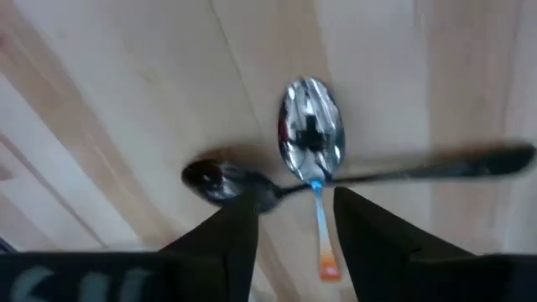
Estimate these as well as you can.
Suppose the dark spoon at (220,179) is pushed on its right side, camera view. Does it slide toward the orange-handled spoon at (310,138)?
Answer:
no
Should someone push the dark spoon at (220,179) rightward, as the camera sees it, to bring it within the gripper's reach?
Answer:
yes
